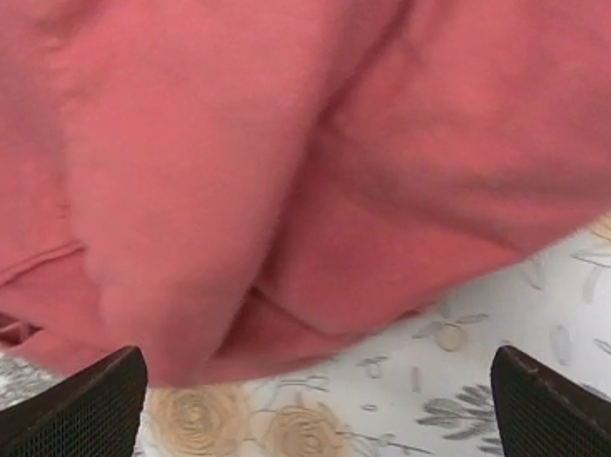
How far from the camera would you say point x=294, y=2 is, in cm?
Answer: 14.7 cm
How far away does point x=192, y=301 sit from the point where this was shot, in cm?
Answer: 17.7 cm
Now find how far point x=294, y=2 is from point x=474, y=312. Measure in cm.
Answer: 11.5 cm
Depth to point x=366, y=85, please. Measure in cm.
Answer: 16.9 cm
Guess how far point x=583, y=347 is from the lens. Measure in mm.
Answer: 202 mm
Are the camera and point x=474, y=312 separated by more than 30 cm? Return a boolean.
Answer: False
